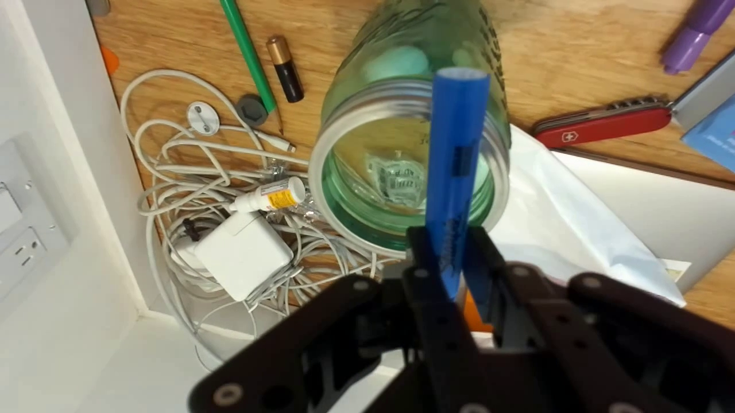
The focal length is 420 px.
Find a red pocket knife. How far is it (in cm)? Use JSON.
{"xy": [634, 116], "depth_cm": 29.4}
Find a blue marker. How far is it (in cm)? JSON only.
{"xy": [460, 92], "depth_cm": 12.9}
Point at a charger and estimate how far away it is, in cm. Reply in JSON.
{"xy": [241, 251], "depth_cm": 41.5}
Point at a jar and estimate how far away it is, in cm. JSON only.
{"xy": [422, 36], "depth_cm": 19.8}
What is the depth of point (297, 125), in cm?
36.6
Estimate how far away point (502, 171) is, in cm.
16.7
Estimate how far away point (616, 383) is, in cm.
7.5
